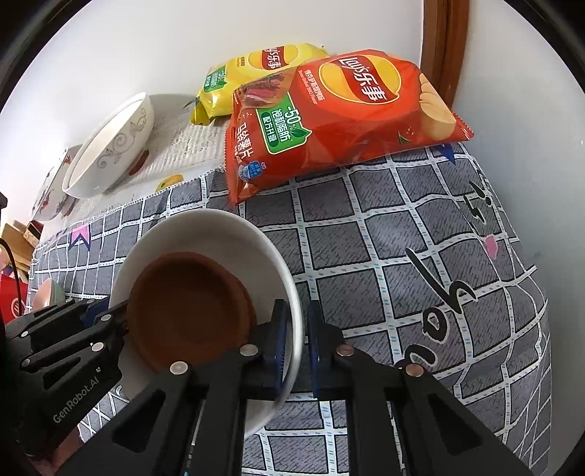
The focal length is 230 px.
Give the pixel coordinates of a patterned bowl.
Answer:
(51, 191)

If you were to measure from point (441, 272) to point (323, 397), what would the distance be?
10.7cm

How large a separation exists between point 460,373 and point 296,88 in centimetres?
21.9

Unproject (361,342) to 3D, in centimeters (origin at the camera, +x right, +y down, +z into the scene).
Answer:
(3.7, 5.4, 11.9)

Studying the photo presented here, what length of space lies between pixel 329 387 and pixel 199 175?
0.200m

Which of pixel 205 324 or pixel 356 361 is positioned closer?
pixel 356 361

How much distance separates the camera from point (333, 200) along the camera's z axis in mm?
166

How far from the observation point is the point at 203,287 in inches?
4.43

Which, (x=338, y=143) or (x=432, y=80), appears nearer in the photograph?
(x=338, y=143)

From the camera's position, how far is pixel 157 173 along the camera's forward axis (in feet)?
0.737

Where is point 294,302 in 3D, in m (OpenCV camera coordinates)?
(-0.001, 0.020, 0.086)

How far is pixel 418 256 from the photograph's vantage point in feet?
0.439

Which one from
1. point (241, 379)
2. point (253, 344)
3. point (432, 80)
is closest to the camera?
point (241, 379)

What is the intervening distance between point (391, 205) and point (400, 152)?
0.056 meters

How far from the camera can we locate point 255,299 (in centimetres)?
11.5

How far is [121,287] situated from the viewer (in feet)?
0.354

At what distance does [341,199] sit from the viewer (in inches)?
6.50

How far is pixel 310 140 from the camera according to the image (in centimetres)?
13.3
